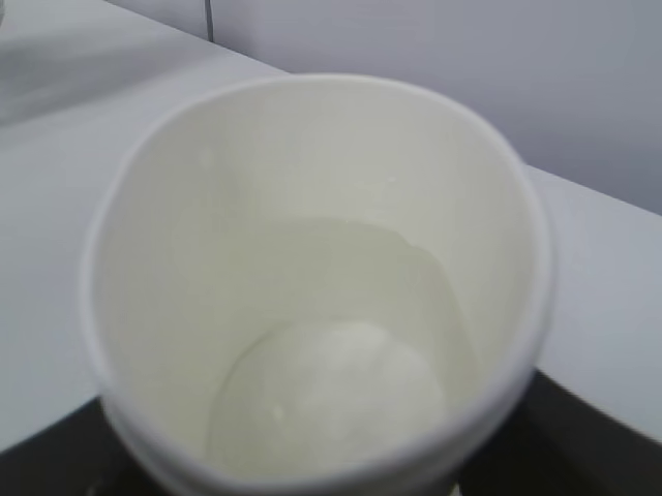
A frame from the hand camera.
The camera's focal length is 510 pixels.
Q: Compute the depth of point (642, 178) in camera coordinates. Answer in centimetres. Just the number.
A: 25.9
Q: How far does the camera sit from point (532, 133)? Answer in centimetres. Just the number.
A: 28.5
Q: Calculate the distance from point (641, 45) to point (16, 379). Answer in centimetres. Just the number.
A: 28.2
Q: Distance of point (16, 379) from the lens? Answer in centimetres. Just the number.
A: 15.9
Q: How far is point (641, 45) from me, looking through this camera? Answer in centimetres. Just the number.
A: 23.3
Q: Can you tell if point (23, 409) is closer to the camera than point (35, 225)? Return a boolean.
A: True
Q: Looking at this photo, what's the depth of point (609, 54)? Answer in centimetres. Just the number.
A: 24.3
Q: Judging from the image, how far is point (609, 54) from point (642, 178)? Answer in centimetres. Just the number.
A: 6.5
